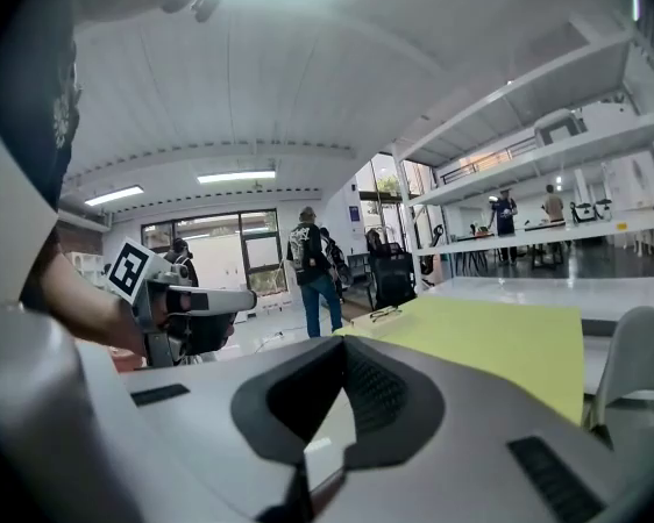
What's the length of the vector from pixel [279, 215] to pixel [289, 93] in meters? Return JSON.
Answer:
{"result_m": 2.92}
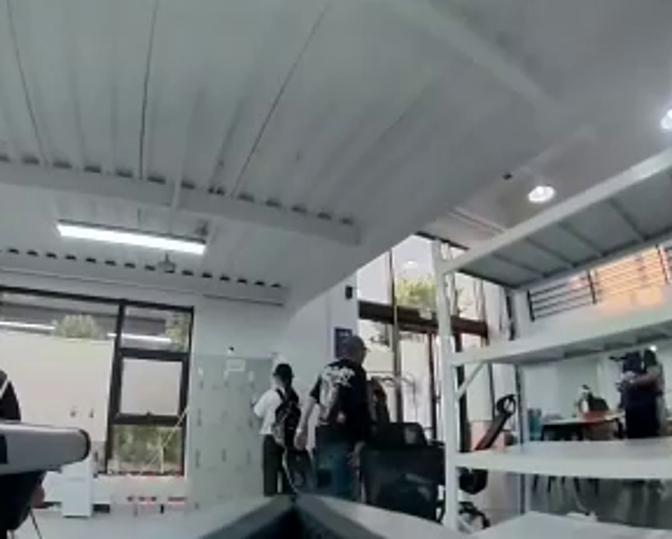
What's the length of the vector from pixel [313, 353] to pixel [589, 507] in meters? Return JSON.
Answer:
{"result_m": 3.53}
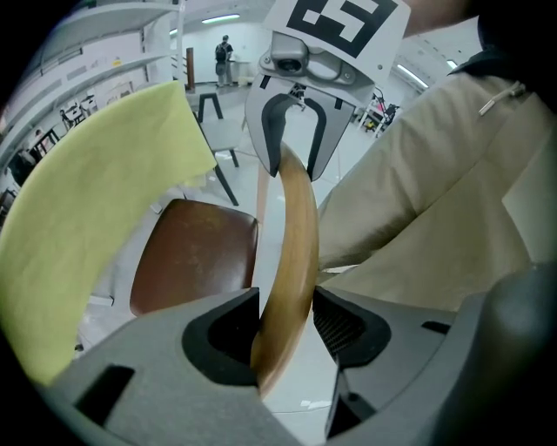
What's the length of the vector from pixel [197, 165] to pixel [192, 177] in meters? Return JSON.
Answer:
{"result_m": 0.04}
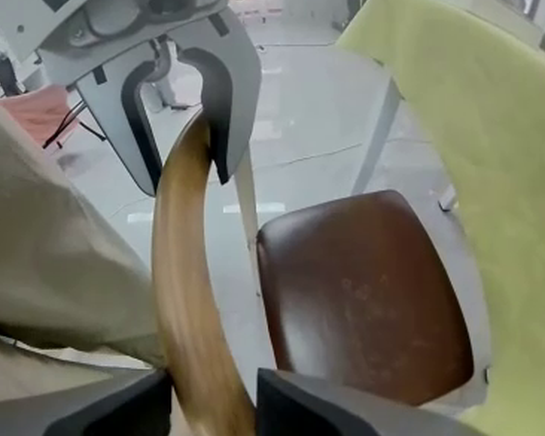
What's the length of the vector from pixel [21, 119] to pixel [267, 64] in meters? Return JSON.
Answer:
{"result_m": 1.99}
